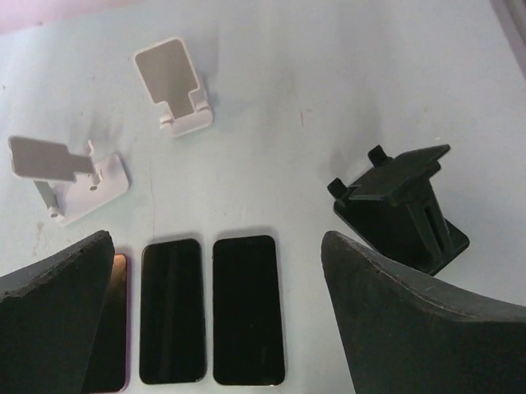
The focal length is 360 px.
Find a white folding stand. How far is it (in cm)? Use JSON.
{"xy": [174, 86], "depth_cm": 43.7}
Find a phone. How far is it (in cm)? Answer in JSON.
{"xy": [249, 350], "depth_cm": 33.7}
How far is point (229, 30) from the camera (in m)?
0.544
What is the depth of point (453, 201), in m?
0.353
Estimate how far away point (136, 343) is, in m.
0.375
